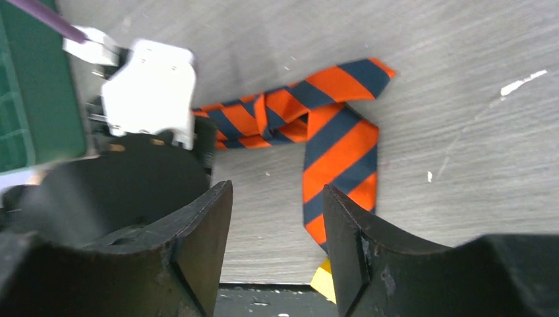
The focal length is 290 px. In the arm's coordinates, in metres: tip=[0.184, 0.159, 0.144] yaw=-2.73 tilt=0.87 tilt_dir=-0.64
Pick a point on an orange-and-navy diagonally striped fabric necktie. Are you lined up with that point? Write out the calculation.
Orange-and-navy diagonally striped fabric necktie: pixel (299, 112)
Spot straight below the gripper: (348, 159)
Error right in the image: about -0.045 m
Error up in the image: about 0.042 m
Image right, in the arm's axes = (cos(yaw), sin(yaw)) = (cos(-2.73), sin(-2.73)) = (-0.916, -0.400)
Image up, in the arm's axes = (-sin(yaw), cos(yaw)) = (0.400, -0.916)
Move = error right * image right + error up * image up = -0.045 * (-0.916, -0.400) + 0.042 * (0.400, -0.916) = (0.058, -0.020) m
New position = tip + move = (0.184, 0.159) + (0.058, -0.020) = (0.242, 0.139) m
Length of the move = sqrt(0.058^2 + (-0.020)^2) = 0.061 m
Lined up (within 0.02 m)? 0.061 >= 0.02, so no
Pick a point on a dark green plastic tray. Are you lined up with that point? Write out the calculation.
Dark green plastic tray: pixel (43, 139)
Spot straight below the gripper: (348, 159)
Error right in the image: about -0.445 m
Error up in the image: about 0.003 m
Image right, in the arm's axes = (cos(yaw), sin(yaw)) = (cos(-2.73), sin(-2.73)) = (-0.916, -0.400)
Image up, in the arm's axes = (-sin(yaw), cos(yaw)) = (0.400, -0.916)
Move = error right * image right + error up * image up = -0.445 * (-0.916, -0.400) + 0.003 * (0.400, -0.916) = (0.409, 0.175) m
New position = tip + move = (0.184, 0.159) + (0.409, 0.175) = (0.593, 0.334) m
Length of the move = sqrt(0.409^2 + 0.175^2) = 0.445 m
Lined up (within 0.02 m)? 0.445 >= 0.02, so no
